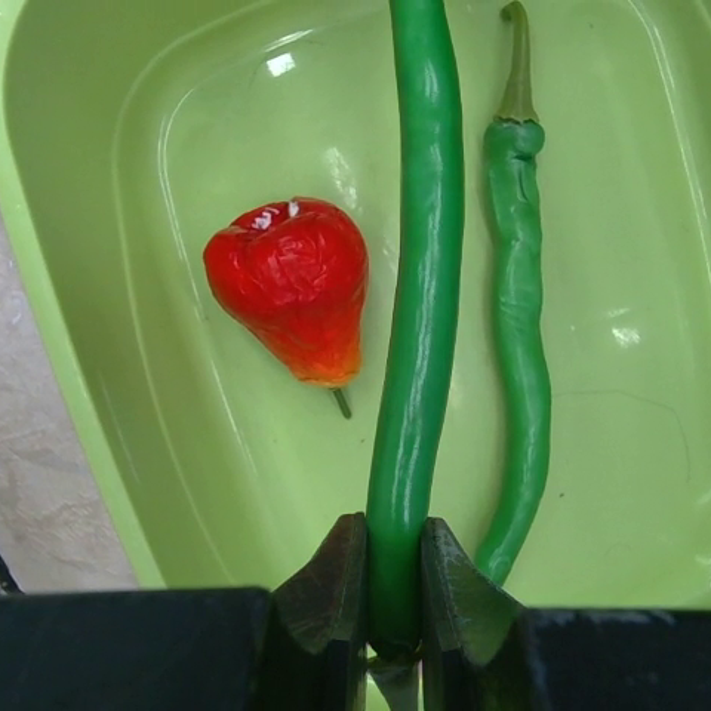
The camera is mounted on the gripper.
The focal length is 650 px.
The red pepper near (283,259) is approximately 62 millimeters in width.
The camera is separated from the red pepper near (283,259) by 216 millimeters.
